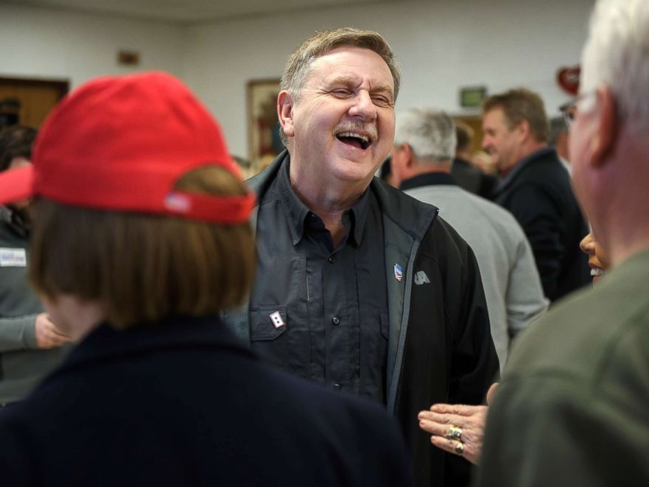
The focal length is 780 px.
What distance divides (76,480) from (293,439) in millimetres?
262

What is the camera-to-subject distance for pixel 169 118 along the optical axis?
1.00 m

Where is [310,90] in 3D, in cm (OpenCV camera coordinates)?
(-4, -42, 219)

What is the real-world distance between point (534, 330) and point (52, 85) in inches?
386

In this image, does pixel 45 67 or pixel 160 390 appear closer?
pixel 160 390

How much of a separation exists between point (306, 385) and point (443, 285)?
1157 millimetres

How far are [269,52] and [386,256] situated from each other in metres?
8.71

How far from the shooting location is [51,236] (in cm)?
97

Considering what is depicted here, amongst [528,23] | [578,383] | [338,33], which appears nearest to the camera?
[578,383]

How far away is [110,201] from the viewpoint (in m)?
0.94

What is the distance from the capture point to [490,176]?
5824 millimetres

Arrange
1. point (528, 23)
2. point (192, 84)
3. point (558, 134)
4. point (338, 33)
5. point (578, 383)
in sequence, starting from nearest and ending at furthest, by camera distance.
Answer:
1. point (578, 383)
2. point (338, 33)
3. point (558, 134)
4. point (528, 23)
5. point (192, 84)

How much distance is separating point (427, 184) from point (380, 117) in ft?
4.42

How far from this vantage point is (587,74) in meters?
0.96

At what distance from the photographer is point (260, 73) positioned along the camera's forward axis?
34.5ft

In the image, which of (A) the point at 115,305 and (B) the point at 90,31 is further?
(B) the point at 90,31

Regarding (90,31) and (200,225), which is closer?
(200,225)

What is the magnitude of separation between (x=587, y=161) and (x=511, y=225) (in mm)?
2433

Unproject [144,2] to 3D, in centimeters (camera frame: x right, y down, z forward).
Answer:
(-219, -292, 952)

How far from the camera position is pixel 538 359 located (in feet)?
2.68

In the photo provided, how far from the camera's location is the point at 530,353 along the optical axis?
83cm

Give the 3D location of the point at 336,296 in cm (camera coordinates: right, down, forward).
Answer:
(3, 14, 206)

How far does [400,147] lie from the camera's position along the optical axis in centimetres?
365
